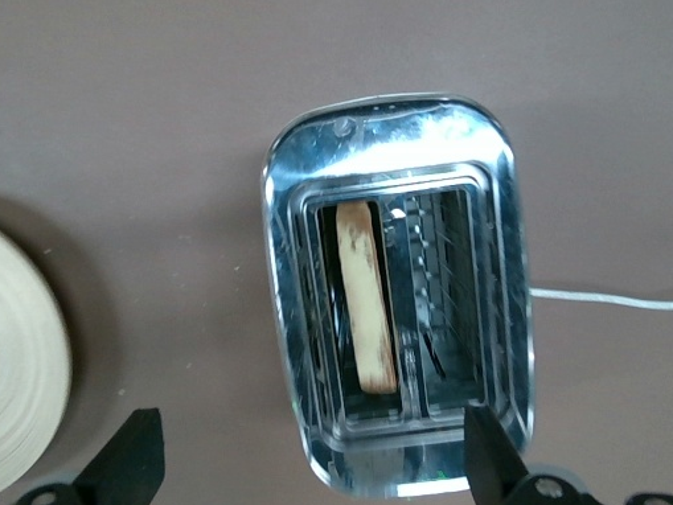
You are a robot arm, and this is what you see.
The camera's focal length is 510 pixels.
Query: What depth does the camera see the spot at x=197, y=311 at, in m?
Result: 0.500 m
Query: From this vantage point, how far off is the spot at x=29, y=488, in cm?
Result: 54.1 cm
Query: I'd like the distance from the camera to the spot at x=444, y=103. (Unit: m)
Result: 0.286 m
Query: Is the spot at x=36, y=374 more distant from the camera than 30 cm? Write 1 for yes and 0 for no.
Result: 1
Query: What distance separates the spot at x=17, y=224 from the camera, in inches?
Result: 19.2 in
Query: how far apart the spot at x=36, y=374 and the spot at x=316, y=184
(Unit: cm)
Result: 36.8 cm
